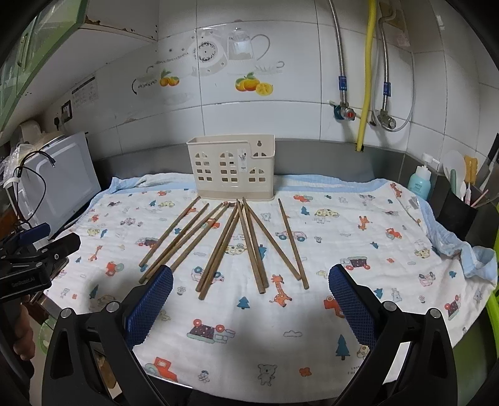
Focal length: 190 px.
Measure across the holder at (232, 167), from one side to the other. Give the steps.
Real size ≈ 15.4 cm
Opposite edges: (231, 135), (231, 199)
Size in the image = 199 − 135 = 64 px
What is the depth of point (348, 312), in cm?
7.7
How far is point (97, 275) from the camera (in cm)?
26.0
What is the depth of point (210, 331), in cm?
19.9
